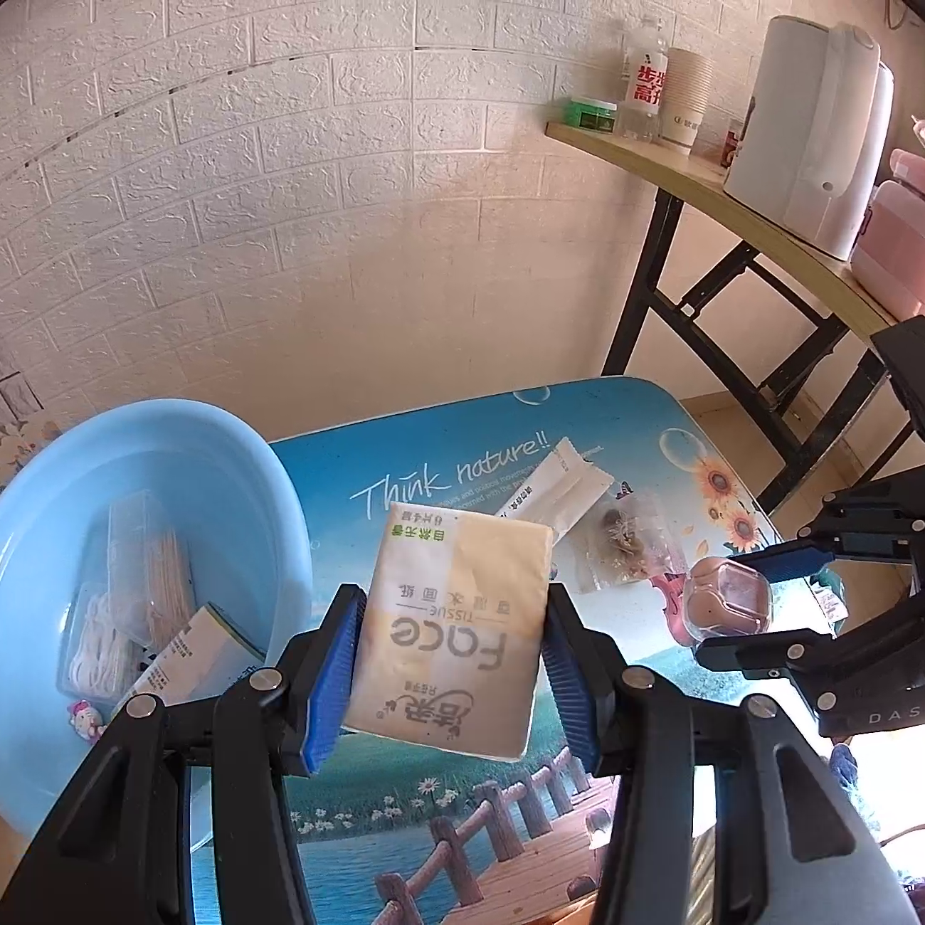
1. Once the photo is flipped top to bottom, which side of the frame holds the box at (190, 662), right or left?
left
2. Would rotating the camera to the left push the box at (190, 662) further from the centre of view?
no
